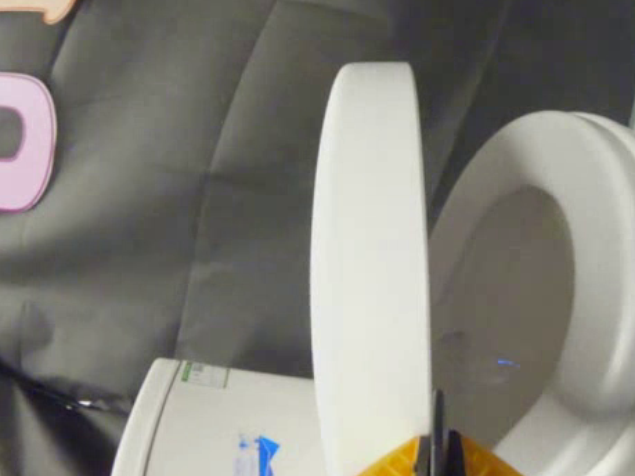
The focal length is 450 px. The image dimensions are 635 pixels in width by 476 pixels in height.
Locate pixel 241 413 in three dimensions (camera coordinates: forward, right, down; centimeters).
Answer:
(46.1, -9.3, 21.4)

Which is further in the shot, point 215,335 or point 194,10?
point 215,335

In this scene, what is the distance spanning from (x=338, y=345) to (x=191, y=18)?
661 millimetres

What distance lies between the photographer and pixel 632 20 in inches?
22.21

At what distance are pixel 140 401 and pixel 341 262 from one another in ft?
1.39

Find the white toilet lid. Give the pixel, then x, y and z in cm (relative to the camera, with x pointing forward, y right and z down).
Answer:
[370, 280], at (14.2, 1.6, 1.5)

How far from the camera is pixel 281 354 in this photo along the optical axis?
744 millimetres

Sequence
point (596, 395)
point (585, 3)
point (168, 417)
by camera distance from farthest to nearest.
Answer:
point (585, 3) > point (168, 417) > point (596, 395)

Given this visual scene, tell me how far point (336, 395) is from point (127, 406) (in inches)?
30.19

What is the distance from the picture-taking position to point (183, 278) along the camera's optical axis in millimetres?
717

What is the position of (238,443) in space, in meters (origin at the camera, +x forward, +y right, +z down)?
(0.419, -0.094, 0.235)

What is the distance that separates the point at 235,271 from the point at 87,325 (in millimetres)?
320

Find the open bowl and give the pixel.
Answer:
[516, 307]

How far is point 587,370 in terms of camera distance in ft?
0.47

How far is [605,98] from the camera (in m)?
0.60

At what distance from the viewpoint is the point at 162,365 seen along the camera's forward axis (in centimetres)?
51.5

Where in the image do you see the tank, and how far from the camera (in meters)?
(210, 467), 0.387 meters

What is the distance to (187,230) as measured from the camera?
2.285 ft

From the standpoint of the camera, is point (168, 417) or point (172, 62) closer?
point (168, 417)

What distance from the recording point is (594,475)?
13.3 centimetres
